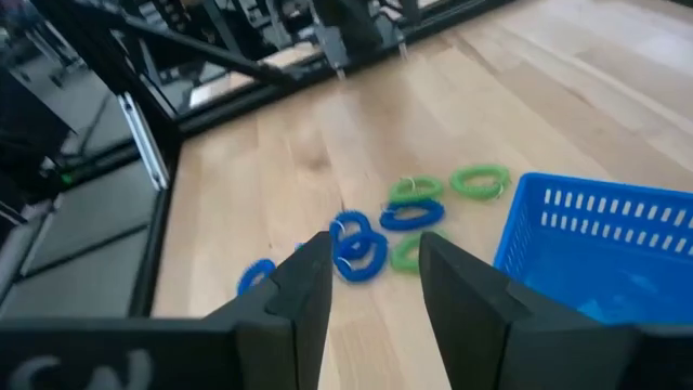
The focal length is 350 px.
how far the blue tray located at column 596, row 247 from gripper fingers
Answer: 9.5 inches
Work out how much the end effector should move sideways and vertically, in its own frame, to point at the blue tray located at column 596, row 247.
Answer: right: 7.1 inches, down: 3.0 inches
